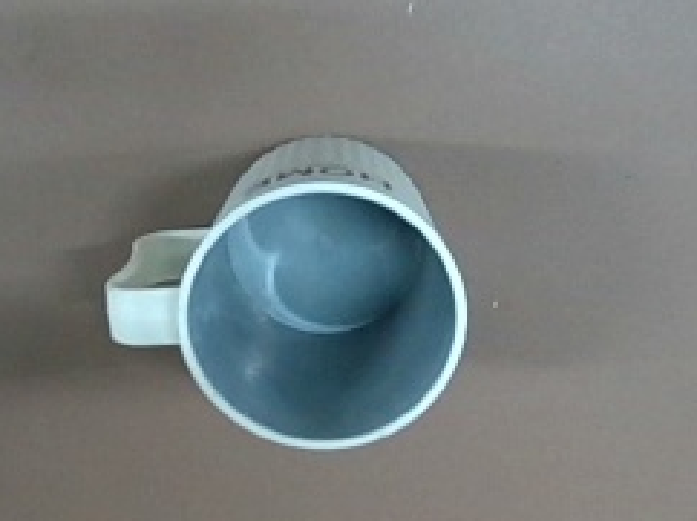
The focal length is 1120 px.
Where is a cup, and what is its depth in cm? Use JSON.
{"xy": [315, 306], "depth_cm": 41.9}
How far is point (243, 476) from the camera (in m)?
0.45
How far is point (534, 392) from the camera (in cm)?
43.1
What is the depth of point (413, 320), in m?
0.38
